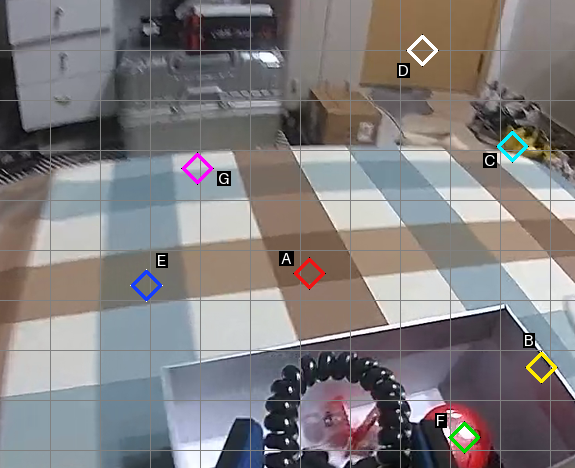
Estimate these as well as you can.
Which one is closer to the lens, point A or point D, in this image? Point A is in front.
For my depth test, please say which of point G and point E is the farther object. I think point G.
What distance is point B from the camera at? About 21.2 centimetres from the camera.
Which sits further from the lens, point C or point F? Point C is further away.
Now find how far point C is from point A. Straight line: 149.1 centimetres.
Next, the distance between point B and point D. The distance is about 225.0 centimetres.
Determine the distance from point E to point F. Roughly 23.3 centimetres.
